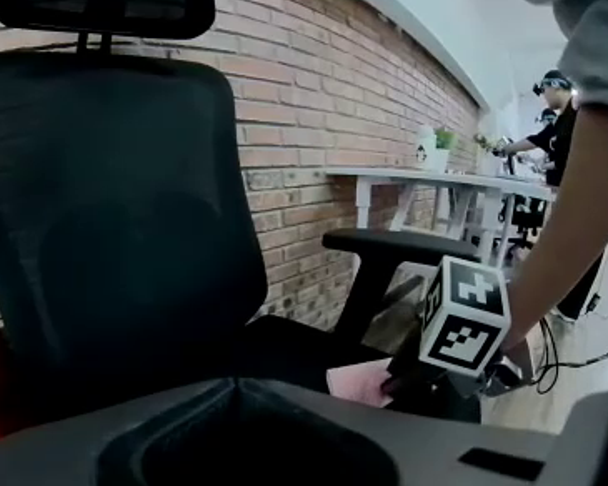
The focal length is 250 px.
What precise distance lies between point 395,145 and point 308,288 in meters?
0.81

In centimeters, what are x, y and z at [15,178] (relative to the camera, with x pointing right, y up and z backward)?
(-36.3, 9.6, -18.8)

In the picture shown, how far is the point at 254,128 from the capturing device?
64.4 centimetres

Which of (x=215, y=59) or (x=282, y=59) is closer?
(x=215, y=59)

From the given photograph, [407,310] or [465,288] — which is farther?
[407,310]

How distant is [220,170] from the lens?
0.46m

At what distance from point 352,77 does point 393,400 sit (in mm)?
1022

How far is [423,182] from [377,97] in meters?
0.54

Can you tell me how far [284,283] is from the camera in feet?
2.76

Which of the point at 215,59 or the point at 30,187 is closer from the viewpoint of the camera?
the point at 30,187

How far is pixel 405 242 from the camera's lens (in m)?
0.40

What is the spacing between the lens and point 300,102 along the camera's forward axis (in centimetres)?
74.2

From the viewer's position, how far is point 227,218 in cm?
46.1

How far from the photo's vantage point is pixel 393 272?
0.43m

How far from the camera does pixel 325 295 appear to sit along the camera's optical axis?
40.53 inches

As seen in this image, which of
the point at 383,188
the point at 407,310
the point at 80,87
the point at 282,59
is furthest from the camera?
the point at 407,310

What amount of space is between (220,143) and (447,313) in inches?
18.37

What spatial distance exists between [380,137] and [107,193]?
109.0cm

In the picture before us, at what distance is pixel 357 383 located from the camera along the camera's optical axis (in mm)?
346

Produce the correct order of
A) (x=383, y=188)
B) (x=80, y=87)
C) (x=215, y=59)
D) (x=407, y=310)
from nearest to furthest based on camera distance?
(x=80, y=87), (x=215, y=59), (x=383, y=188), (x=407, y=310)

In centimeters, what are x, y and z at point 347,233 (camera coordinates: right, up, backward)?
(7.6, 1.6, -45.3)

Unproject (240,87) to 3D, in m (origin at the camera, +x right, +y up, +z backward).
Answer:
(-0.145, 0.411, -0.591)

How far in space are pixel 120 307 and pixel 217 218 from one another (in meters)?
0.23
